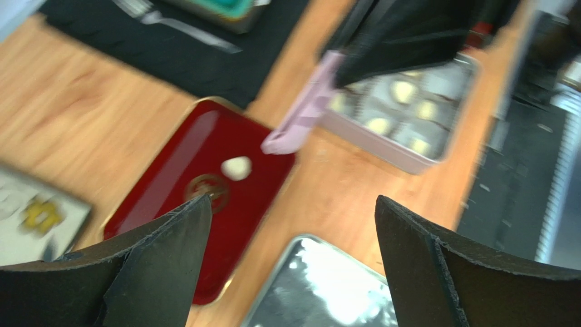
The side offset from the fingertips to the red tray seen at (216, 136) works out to 109 millimeters to the left.
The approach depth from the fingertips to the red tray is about 211 millimeters.
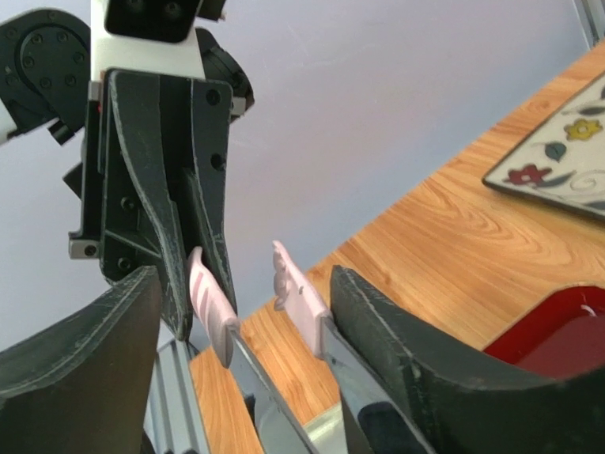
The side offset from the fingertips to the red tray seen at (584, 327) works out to 262 millimeters to the right.
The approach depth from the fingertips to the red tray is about 103 millimeters.
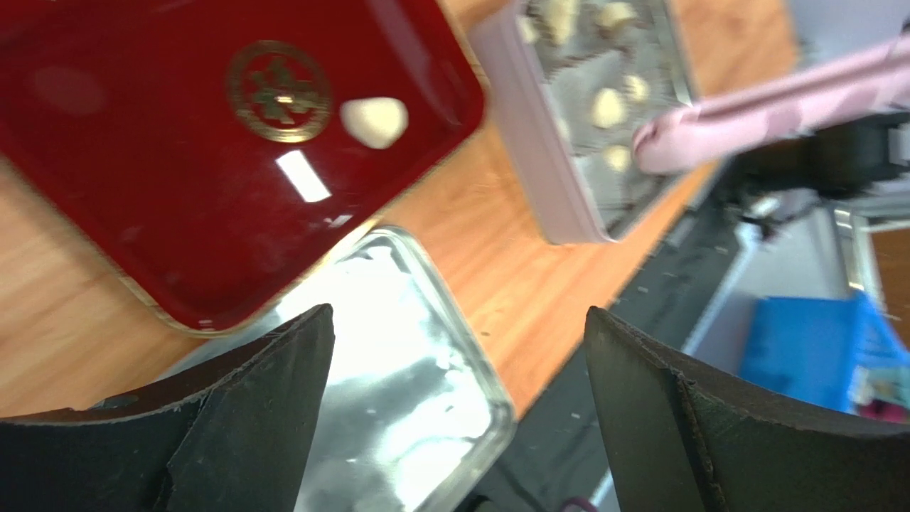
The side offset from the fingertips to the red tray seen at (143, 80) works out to 152 millimeters to the left.
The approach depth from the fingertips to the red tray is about 123 millimeters.
